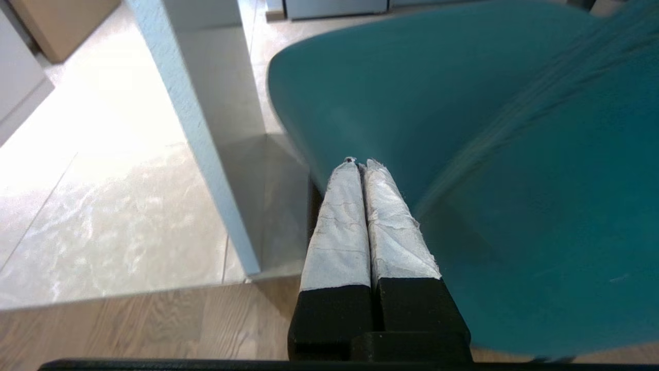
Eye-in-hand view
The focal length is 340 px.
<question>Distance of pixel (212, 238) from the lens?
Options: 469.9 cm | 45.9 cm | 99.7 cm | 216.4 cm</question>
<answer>99.7 cm</answer>
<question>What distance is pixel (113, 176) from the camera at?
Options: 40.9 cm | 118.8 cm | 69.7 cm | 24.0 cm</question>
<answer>118.8 cm</answer>
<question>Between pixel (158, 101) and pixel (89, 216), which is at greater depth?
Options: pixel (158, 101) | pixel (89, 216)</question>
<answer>pixel (158, 101)</answer>
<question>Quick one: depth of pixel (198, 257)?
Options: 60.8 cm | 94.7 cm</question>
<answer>94.7 cm</answer>
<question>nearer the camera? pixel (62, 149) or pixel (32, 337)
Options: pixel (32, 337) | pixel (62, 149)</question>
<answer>pixel (32, 337)</answer>
